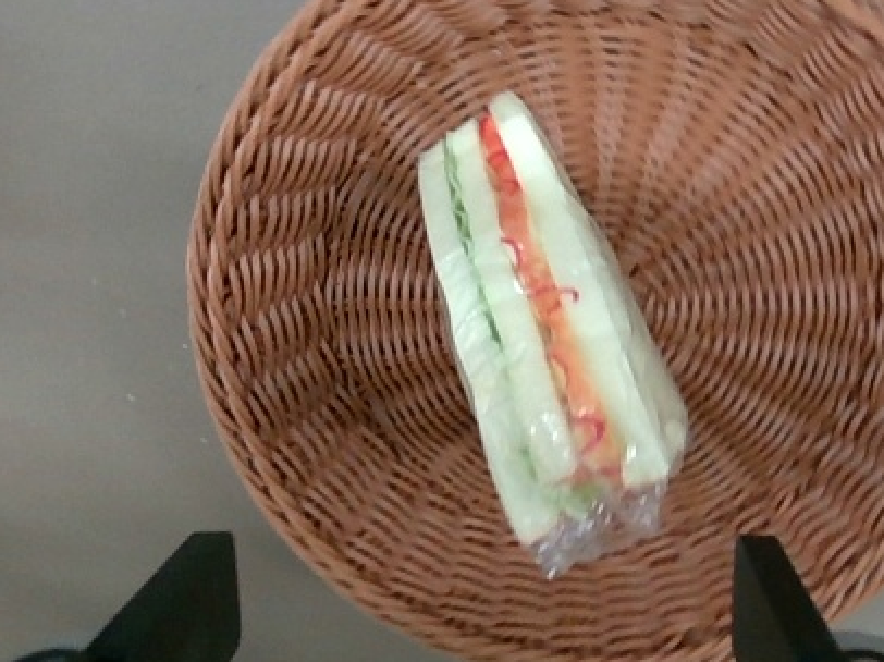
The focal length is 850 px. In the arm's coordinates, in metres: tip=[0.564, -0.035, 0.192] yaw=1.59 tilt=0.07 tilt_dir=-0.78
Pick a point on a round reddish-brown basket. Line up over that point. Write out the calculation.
Round reddish-brown basket: at (778, 140)
Where the gripper would land: (522, 405)
Gap right in the picture ≈ 0.089 m
Gap up in the picture ≈ 0.067 m
Picture right, in the arm's axes = (cos(yaw), sin(yaw)) = (cos(1.59), sin(1.59)) = (-0.019, 1.000)
Picture up, in the arm's axes = (-sin(yaw), cos(yaw)) = (-1.000, -0.019)
Move = gap right × picture right + gap up × picture up = 0.089 × (-0.019, 1.000) + 0.067 × (-1.000, -0.019) = (-0.069, 0.088) m
Target = tip + move = (0.564, -0.035) + (-0.069, 0.088) = (0.495, 0.053) m
Distance to move = √((-0.069)² + 0.088²) = 0.112 m
Already lined up (within 0.02 m)? 0.112 ≥ 0.02, so no
